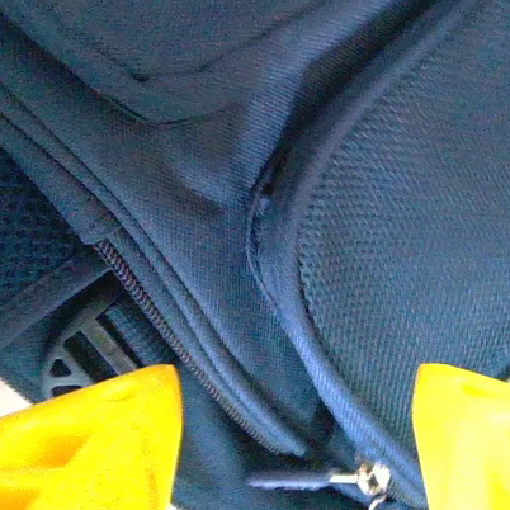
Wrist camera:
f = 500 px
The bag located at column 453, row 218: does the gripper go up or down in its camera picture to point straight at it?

up

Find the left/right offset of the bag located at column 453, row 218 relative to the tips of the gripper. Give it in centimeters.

right: 4.2

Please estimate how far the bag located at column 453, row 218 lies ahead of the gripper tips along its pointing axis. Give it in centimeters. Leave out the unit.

4.8

